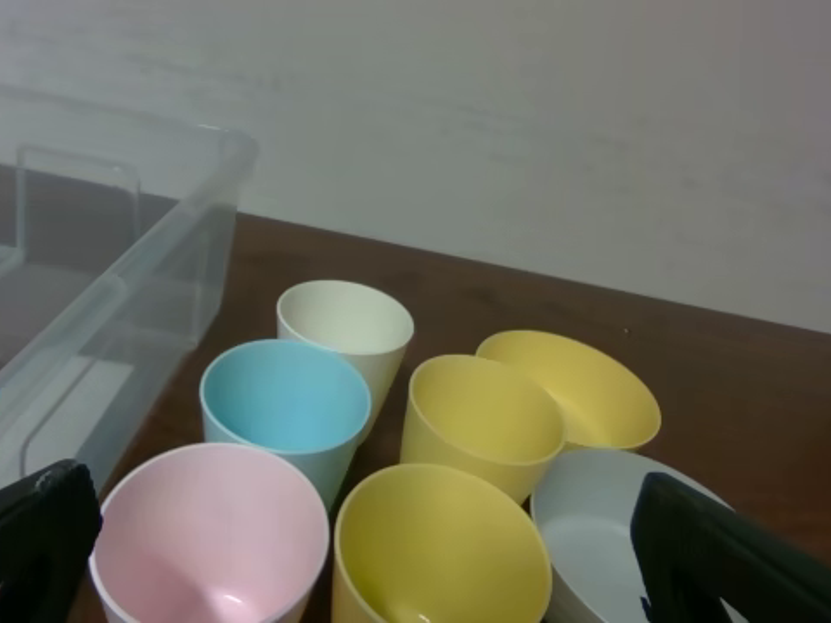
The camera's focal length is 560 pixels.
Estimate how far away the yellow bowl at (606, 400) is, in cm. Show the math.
True size ~ 10.7 cm
Edges: (521, 330), (638, 445)
Size in pixels = sqrt((638 - 521)**2 + (445 - 330)**2) = 164 px
Depth = focal length * true size / size in pixels = 560 * 10.7 / 164 = 36.5 cm
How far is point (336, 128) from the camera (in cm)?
56.4
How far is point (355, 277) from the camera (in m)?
0.535
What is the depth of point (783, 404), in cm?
47.4
